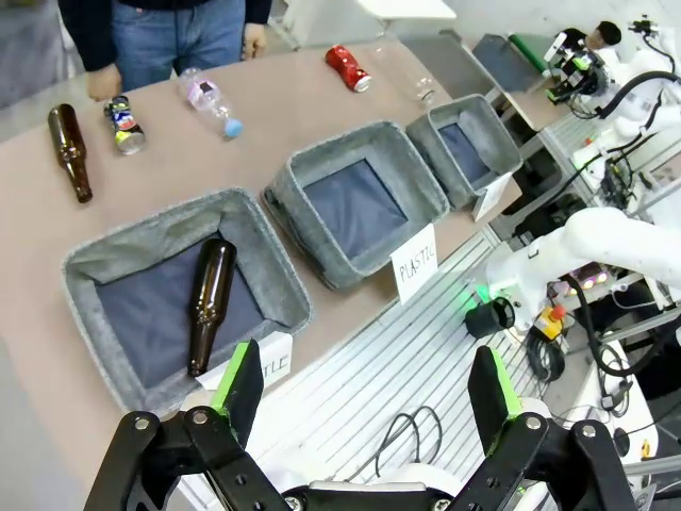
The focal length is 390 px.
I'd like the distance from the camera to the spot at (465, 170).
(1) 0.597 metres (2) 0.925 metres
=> (2) 0.925 metres
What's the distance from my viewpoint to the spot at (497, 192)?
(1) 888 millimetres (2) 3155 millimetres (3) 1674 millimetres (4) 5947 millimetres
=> (1) 888 millimetres
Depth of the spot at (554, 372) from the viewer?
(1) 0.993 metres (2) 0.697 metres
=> (1) 0.993 metres
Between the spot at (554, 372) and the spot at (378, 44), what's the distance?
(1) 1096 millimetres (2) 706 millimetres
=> (1) 1096 millimetres
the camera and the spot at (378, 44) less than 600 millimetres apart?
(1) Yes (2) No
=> (2) No
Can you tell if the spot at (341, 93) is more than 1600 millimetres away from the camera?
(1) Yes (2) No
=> (2) No
